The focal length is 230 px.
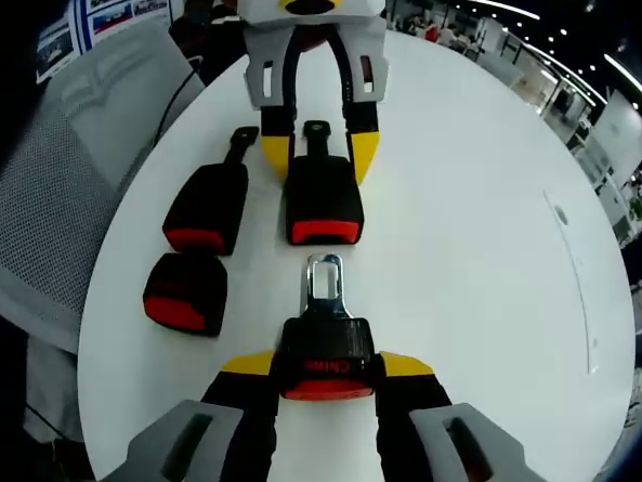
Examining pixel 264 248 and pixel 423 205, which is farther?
pixel 423 205

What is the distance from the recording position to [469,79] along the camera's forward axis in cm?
51.2

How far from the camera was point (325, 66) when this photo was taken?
1.197ft

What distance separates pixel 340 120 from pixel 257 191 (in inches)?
5.68

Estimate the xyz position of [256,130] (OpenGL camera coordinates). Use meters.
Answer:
(-0.072, 0.123, -0.227)

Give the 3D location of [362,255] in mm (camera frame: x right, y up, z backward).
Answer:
(30, -10, -166)

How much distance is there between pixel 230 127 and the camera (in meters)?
0.237

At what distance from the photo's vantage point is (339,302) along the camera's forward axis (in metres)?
0.136

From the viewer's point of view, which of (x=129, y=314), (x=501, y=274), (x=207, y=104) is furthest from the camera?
(x=207, y=104)

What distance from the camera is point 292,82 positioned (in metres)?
0.140

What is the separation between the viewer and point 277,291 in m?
0.149

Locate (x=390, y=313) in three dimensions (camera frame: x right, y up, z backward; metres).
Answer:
(0.047, -0.049, -0.146)

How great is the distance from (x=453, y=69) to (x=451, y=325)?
0.856 meters

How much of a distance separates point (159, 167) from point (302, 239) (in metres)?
0.194

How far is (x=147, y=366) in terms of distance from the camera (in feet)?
0.364

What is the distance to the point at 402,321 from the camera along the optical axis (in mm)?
144

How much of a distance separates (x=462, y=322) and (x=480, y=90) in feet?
2.379

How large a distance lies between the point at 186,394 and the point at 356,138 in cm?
21.8

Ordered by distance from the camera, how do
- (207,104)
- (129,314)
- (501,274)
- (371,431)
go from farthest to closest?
1. (207,104)
2. (501,274)
3. (129,314)
4. (371,431)

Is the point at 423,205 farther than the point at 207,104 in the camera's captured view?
No

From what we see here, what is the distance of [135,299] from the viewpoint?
0.439ft

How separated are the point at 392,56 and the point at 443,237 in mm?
612

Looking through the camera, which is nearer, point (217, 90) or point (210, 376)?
point (210, 376)
